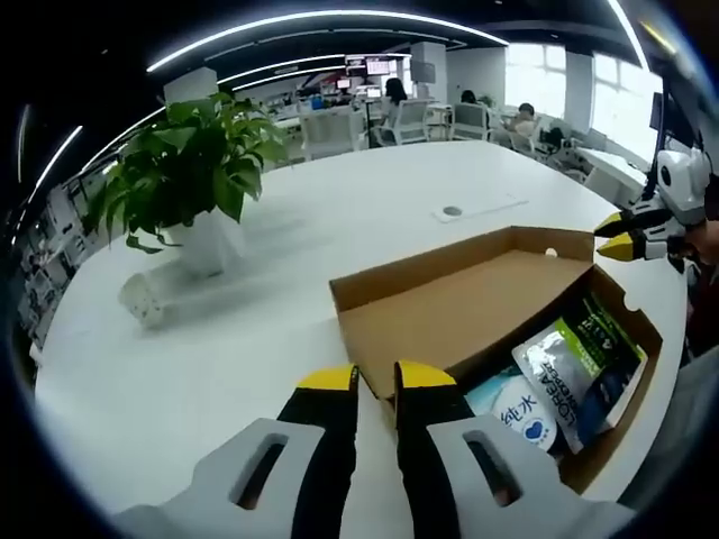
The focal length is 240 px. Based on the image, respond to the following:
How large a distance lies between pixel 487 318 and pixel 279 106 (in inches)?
264.49

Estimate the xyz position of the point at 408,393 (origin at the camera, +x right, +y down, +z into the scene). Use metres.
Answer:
(0.014, 0.048, 0.077)

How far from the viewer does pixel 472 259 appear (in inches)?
12.67

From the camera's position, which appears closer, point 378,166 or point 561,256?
point 561,256

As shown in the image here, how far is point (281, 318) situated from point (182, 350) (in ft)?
0.57

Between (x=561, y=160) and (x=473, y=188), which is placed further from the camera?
(x=561, y=160)

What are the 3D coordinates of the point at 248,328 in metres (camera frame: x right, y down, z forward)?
(-0.165, 0.092, 0.286)

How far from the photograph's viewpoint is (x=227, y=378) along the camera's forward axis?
226 millimetres

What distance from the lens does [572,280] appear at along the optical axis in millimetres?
186

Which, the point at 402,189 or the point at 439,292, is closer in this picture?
the point at 439,292

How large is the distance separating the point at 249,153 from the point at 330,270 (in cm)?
25.0

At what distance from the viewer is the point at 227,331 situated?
281 millimetres

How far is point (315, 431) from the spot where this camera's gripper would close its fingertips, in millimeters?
68

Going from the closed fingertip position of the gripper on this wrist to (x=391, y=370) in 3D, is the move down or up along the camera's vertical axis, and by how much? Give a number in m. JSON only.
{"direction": "down", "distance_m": 0.028}

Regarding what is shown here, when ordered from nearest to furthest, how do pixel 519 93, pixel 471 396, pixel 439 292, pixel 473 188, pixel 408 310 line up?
pixel 471 396, pixel 408 310, pixel 439 292, pixel 473 188, pixel 519 93

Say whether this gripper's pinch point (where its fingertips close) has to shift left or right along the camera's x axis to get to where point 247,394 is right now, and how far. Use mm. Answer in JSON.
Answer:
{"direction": "left", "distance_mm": 136}

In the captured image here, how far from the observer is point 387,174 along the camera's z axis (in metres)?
0.66

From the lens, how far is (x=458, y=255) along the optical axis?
0.31m

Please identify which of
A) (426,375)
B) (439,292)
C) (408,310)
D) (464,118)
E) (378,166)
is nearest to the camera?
(426,375)

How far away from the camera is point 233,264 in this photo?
1.295ft

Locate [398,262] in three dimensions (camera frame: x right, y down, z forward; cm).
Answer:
(3.4, 0.1, 28.8)

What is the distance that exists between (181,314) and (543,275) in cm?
53.3

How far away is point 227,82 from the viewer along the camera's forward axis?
3.99 m

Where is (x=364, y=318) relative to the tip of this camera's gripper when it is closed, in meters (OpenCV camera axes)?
(-0.003, 0.011, 0.127)

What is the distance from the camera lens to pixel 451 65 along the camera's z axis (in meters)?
4.55

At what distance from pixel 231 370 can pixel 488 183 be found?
70.5cm

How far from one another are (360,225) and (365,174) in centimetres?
28.3
